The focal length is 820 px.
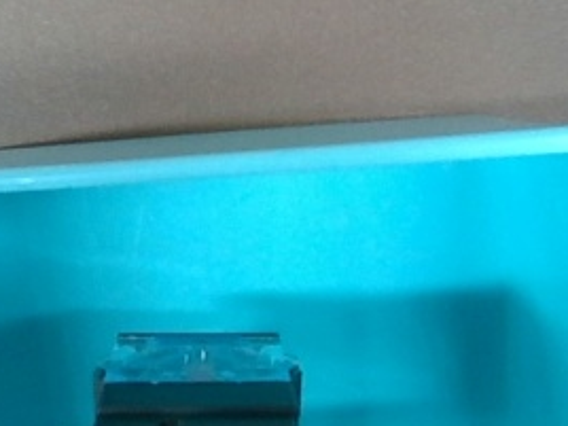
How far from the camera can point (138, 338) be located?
0.16m

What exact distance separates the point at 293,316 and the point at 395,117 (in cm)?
5.2

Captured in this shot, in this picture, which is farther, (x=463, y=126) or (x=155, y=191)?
(x=155, y=191)

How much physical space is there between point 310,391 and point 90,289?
0.190 feet

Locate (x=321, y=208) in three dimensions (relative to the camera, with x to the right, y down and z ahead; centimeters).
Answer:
(0.8, -0.1, 18.6)

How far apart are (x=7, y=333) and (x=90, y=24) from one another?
76 millimetres

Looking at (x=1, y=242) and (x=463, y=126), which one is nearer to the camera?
(x=463, y=126)

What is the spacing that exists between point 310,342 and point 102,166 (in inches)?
3.06

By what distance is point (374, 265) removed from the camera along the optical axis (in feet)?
0.62

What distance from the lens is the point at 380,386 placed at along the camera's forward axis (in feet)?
0.64

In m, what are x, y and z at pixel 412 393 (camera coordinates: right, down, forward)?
(0.030, 0.042, 0.195)

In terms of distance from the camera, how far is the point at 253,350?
0.504 ft

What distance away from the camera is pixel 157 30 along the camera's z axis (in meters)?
0.18

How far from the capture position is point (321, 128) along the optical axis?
0.17m

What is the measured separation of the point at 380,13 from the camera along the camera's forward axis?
6.91 inches

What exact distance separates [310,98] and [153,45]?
0.04m

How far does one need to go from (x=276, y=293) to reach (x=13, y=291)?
63 mm

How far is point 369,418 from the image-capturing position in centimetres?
19.8

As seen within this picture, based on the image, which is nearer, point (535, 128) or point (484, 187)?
point (535, 128)

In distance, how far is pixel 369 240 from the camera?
7.34 inches

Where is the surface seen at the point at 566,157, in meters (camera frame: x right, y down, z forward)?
(0.054, -0.010, 0.158)
